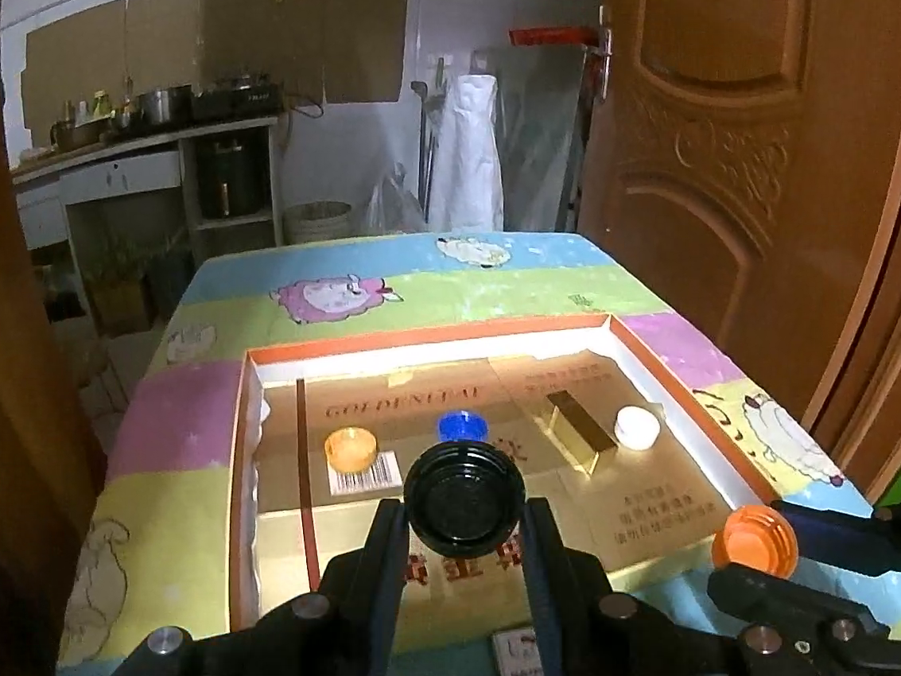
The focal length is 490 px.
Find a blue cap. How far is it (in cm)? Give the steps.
Pixel: (462, 425)
Edge pixels: (436, 426), (487, 426)
Size in the image = 487 - 436 = 51 px
Actual size ≈ 3.1 cm
Depth = focal length * actual size / size in the image = 490 * 3.1 / 51 = 29.8 cm
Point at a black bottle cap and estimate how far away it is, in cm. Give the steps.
Pixel: (464, 497)
Edge pixels: (405, 499), (524, 499)
Size in the image = 524 - 405 = 119 px
Actual size ≈ 3.0 cm
Depth = focal length * actual size / size in the image = 490 * 3.0 / 119 = 12.4 cm
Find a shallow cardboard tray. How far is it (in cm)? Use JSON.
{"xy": [660, 483], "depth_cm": 29.1}
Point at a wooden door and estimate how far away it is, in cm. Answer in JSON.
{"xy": [774, 110], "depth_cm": 53.0}
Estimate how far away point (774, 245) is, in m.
0.61
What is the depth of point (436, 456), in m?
0.12
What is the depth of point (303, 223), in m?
1.78
